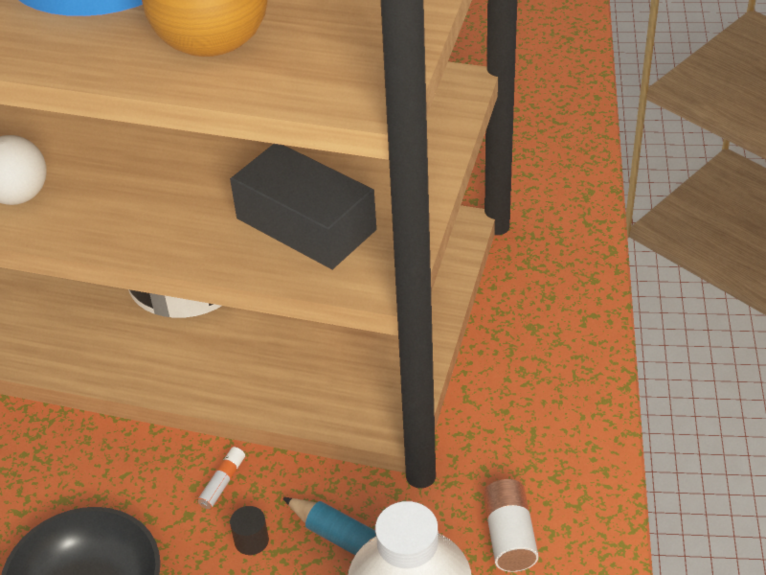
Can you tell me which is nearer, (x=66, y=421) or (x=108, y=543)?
(x=108, y=543)

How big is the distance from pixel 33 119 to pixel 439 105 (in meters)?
0.272

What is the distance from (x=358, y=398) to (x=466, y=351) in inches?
3.62

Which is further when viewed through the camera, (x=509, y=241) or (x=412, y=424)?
(x=509, y=241)

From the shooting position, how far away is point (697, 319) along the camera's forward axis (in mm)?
2135

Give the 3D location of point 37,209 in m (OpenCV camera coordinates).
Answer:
(-0.214, -0.048, 0.823)

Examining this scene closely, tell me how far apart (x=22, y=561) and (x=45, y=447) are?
102mm

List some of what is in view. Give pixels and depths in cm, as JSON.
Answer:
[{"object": "battery", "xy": [221, 478], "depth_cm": 84.3}, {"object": "box", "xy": [304, 204], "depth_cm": 76.4}]

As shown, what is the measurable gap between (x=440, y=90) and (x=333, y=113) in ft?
0.774

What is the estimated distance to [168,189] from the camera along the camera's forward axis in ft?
2.724

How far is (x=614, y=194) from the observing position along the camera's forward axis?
1027mm

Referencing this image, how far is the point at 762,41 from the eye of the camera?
2.127m

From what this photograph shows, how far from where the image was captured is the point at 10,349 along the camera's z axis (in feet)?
3.019

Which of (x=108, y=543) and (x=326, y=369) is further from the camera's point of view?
(x=326, y=369)

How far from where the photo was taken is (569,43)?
1166 millimetres

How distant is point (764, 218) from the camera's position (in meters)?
2.269

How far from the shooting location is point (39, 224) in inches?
31.99

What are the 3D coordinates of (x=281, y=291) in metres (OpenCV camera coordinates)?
(-0.059, 0.002, 0.764)
